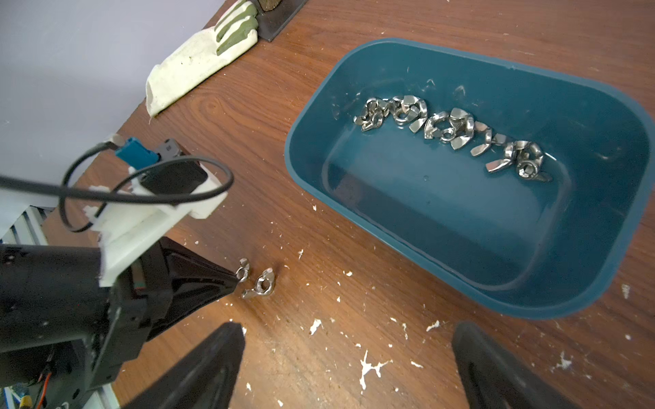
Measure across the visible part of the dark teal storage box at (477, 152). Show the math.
Physical size ≈ 16.6 cm
Edge pixels: (420, 265), (522, 65)
Apparent size = sqrt((522 - 420)^2 + (265 - 65)^2) = 225 px
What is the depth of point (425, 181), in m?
0.237
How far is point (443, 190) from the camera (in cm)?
22.8
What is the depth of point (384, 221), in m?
0.234
